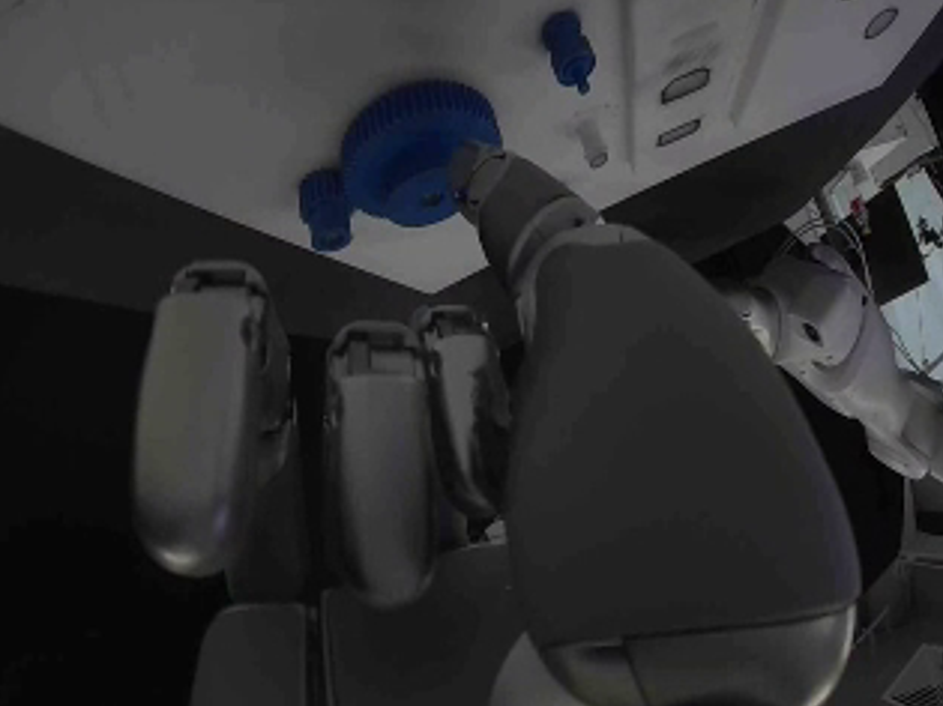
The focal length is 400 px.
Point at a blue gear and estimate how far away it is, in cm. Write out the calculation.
Pixel: (399, 151)
Endpoints: (371, 212), (459, 84)
Size in the image = sqrt((459 - 371)^2 + (212 - 84)^2) = 155 px
Physical size ≈ 5.1 cm
Depth = focal length * physical size / size in the image = 400 * 5.1 / 155 = 13.2 cm
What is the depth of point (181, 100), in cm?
8.5
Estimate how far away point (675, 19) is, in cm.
12.5
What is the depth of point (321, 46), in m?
0.097
